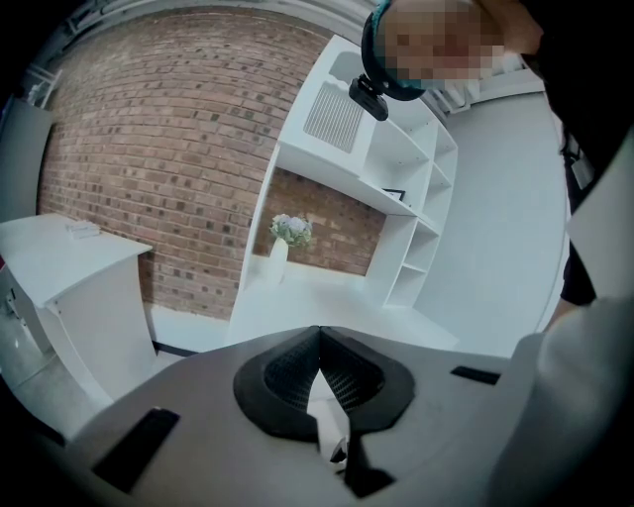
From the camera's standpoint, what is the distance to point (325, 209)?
0.799 m

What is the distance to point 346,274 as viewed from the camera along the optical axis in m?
0.863

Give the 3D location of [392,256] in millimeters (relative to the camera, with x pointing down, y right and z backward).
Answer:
(26, 400, -753)

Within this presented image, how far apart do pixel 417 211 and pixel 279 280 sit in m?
0.732

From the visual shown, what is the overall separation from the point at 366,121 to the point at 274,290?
29.01 inches

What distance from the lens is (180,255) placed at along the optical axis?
605 mm

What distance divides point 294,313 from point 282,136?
556 millimetres

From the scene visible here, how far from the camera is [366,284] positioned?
889mm

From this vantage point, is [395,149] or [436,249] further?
[436,249]

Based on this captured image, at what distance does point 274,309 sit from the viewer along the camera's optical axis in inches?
17.85

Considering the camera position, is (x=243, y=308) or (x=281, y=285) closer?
(x=243, y=308)

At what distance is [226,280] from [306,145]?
741 mm

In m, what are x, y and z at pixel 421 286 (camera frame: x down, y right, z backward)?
(0.217, 0.644, -0.812)

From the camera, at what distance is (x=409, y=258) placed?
914mm

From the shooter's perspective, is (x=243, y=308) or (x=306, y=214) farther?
(x=306, y=214)

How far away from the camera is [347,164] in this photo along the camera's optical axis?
1.487 feet

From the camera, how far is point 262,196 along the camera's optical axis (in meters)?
0.415

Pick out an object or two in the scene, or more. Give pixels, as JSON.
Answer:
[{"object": "brick wall", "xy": [159, 150]}]
